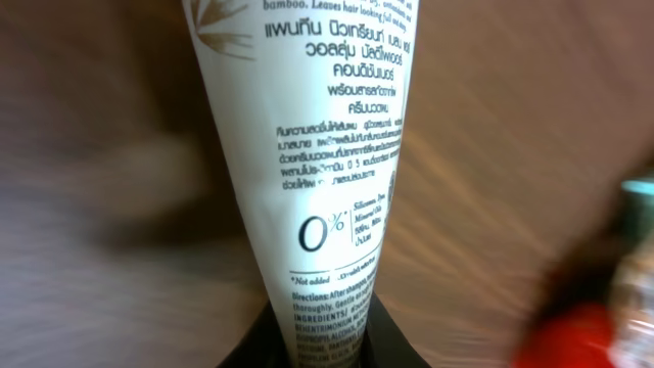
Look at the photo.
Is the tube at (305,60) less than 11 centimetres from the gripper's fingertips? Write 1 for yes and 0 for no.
1
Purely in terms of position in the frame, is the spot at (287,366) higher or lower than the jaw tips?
lower
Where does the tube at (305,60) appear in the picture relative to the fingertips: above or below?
above
